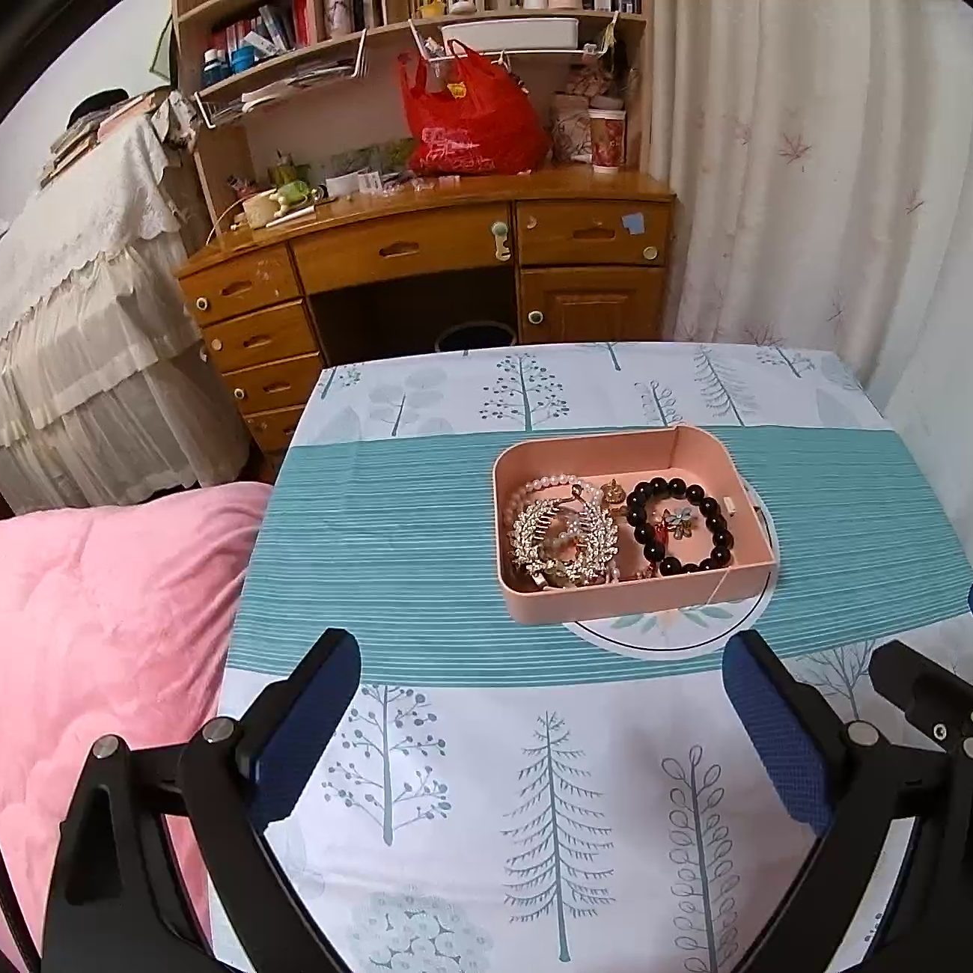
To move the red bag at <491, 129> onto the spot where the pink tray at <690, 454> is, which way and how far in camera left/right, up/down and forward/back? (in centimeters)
22.6 cm right; 78.3 cm down; 39.1 cm back

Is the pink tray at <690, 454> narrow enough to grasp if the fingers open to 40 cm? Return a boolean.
true

